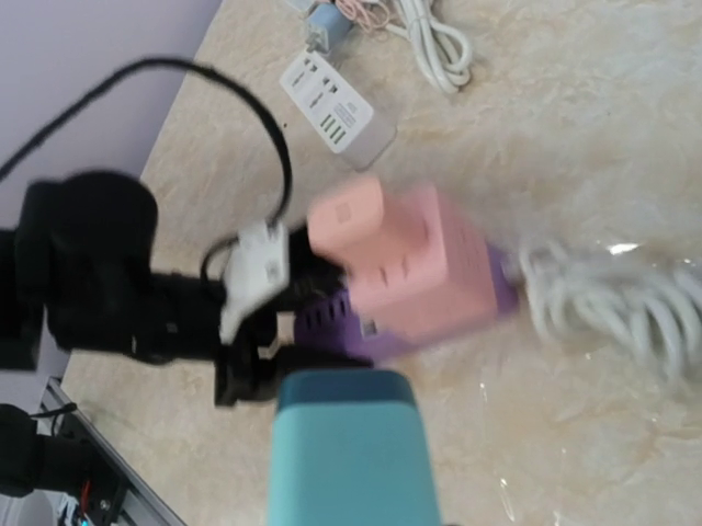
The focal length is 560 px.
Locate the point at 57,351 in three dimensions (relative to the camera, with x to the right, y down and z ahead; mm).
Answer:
(-430, 132, 775)

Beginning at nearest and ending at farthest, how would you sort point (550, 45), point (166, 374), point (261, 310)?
1. point (261, 310)
2. point (550, 45)
3. point (166, 374)

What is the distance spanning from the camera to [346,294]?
1.251 ft

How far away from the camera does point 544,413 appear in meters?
0.297

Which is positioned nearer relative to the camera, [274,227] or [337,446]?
[337,446]

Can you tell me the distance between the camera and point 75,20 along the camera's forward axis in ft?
2.342

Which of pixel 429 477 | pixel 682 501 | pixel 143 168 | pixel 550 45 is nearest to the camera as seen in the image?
pixel 429 477

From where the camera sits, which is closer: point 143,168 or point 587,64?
point 587,64

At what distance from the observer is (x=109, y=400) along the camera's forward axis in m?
0.624

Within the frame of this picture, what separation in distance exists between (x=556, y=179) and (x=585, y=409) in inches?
5.71

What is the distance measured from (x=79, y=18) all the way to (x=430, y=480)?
2.756 feet

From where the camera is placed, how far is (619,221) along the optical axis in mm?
306

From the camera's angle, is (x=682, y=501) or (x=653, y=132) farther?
(x=653, y=132)

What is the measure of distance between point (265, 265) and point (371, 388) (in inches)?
8.04

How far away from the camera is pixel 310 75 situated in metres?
0.513

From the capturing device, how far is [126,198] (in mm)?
274

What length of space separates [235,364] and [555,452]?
0.188 metres

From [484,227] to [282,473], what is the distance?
1.007 feet

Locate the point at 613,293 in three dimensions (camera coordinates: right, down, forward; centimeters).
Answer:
(13.1, 1.5, 25.8)

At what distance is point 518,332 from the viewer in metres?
0.325

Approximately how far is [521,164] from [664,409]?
182 mm

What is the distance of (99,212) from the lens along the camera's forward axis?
0.866ft

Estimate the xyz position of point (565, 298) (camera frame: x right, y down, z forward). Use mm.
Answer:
(112, 18, 275)
